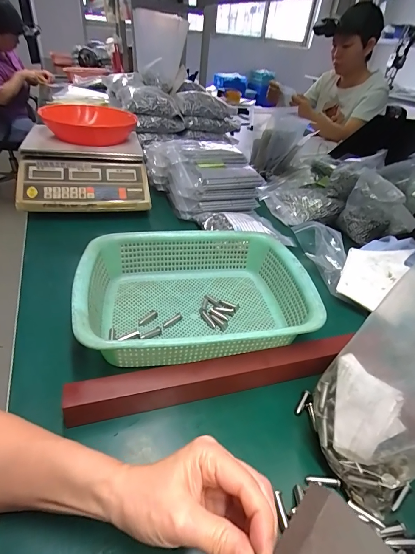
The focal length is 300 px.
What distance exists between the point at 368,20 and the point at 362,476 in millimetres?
1390

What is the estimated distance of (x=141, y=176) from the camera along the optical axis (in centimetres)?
66.5

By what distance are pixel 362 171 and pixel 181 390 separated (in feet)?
2.147

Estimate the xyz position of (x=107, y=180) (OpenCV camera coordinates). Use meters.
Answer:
(-0.211, -0.203, 0.639)

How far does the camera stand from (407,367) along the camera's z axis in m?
0.238

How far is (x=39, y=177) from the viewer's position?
0.596m

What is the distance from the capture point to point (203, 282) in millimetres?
506

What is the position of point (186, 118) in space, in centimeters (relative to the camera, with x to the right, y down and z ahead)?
(-6.3, -48.7, 93.9)

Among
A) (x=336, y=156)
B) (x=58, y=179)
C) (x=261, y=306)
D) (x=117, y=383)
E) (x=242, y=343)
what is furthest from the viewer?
(x=336, y=156)

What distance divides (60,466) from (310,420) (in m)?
0.256

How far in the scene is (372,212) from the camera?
648 millimetres

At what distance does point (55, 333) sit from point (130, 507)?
25.4 cm

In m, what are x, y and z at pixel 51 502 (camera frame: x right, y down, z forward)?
(-0.114, 0.165, 0.224)

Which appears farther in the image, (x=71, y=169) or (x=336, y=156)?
(x=336, y=156)

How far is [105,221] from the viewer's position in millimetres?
646

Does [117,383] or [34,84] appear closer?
[117,383]

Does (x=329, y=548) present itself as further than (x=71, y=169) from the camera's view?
No

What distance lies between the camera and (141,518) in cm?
19.1

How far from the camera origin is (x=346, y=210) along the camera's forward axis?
686mm

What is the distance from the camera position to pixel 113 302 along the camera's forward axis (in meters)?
0.441

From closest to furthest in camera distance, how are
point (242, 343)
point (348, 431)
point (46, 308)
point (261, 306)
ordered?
1. point (348, 431)
2. point (242, 343)
3. point (46, 308)
4. point (261, 306)

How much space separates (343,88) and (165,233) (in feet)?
4.108

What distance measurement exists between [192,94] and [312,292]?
0.822 m
